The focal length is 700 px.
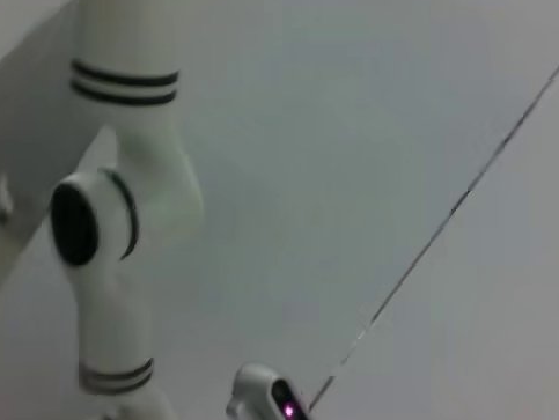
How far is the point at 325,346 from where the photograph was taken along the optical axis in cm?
85.6

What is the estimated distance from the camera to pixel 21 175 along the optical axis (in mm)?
4165

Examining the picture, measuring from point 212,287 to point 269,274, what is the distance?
75 millimetres

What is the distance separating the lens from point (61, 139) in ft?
14.31

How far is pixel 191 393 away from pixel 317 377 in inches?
6.43

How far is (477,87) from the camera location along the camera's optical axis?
2.649ft

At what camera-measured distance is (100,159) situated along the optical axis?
2.905 feet

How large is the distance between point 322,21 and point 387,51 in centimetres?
8.6

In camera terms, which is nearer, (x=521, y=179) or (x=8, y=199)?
(x=521, y=179)

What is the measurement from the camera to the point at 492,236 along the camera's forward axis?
0.81m

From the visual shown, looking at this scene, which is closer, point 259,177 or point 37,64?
point 259,177

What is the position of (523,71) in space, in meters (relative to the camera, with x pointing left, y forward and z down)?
(-0.277, 0.796, -0.158)

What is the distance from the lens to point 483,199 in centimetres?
81.2

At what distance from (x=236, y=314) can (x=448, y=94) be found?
1.211 ft

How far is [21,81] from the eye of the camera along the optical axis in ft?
11.26

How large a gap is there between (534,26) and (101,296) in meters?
0.57

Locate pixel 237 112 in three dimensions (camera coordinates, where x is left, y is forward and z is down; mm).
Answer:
(51, 864, -120)

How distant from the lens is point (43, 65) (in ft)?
11.55

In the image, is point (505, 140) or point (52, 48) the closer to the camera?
point (505, 140)

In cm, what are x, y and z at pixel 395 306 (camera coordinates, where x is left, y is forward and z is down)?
(-13.9, 83.8, 11.5)

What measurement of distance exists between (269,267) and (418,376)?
8.71 inches
